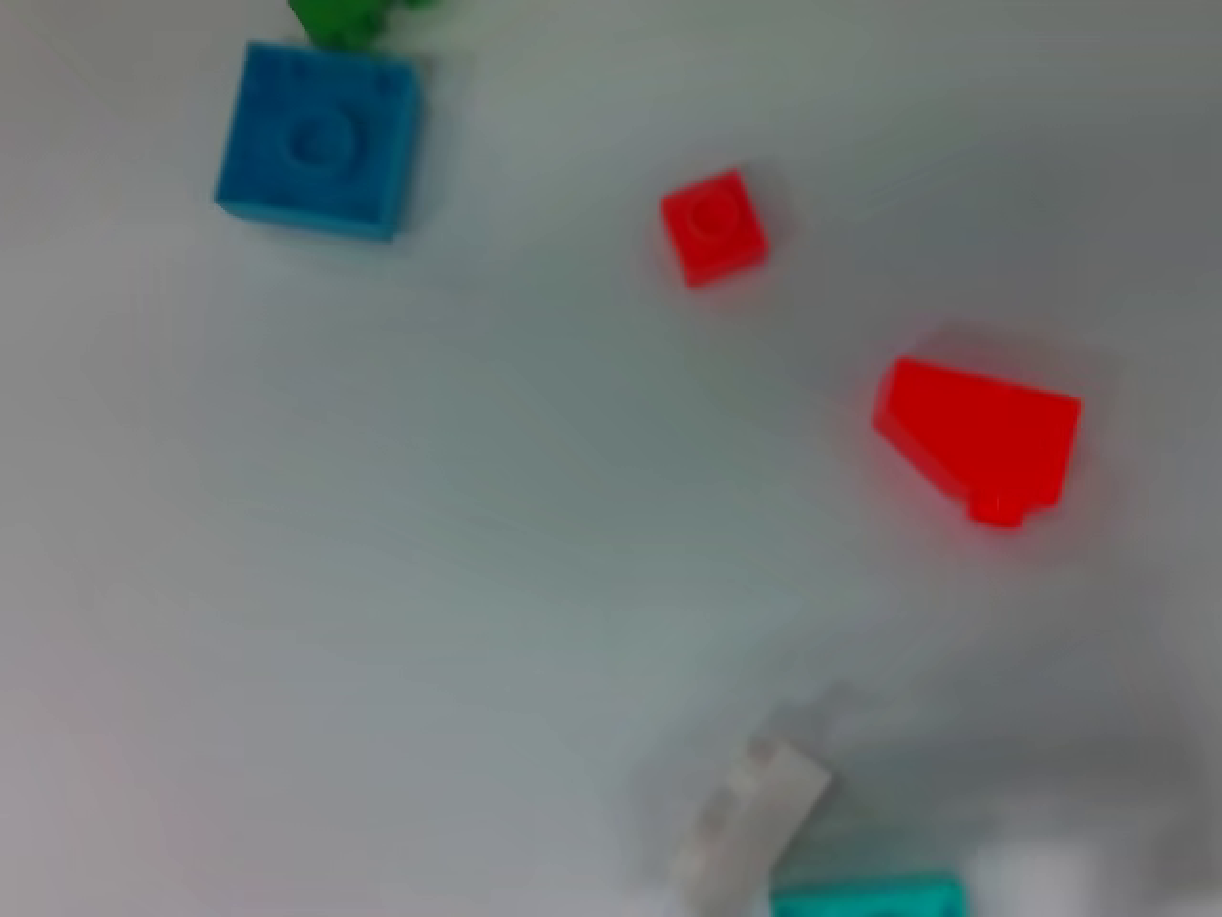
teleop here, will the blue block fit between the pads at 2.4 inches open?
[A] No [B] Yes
B

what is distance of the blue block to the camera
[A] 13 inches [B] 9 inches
B

